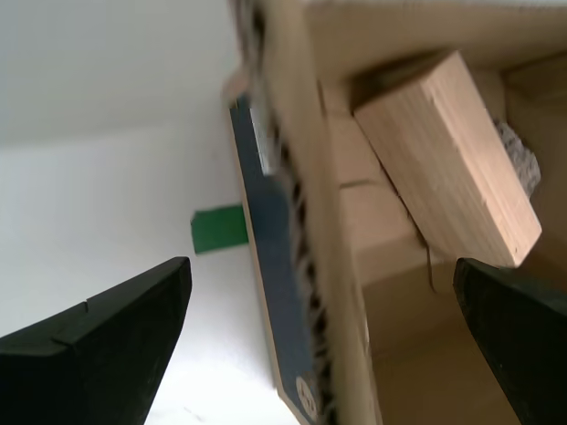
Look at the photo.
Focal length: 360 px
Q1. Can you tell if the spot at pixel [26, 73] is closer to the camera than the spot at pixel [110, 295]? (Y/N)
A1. N

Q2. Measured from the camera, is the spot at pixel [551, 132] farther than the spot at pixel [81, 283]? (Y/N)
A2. Y

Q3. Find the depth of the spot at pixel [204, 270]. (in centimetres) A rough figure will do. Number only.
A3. 22

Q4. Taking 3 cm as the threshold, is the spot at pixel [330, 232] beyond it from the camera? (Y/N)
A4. Y

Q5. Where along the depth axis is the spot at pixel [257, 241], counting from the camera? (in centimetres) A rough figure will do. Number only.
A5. 22

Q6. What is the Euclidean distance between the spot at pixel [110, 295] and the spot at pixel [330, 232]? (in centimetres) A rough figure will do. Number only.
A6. 6

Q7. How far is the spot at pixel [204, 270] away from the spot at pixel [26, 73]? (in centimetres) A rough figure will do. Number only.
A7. 14

